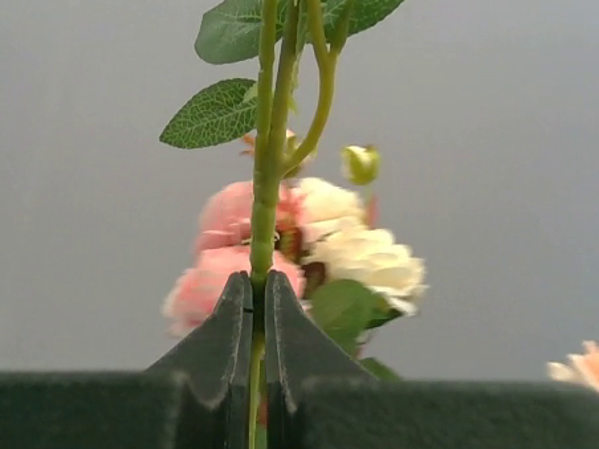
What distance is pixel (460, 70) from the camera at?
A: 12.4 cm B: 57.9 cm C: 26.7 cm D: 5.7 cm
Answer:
B
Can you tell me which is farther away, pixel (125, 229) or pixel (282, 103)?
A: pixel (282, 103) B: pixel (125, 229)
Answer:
B
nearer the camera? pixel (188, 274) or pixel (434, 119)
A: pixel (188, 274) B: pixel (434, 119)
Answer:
A
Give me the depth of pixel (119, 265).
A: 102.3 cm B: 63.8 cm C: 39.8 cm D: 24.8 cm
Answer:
B
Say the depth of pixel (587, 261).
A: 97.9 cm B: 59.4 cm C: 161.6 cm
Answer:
B
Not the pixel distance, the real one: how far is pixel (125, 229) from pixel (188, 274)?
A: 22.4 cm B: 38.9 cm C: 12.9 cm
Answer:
B
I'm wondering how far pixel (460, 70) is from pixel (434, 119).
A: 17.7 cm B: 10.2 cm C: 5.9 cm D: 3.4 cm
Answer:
C
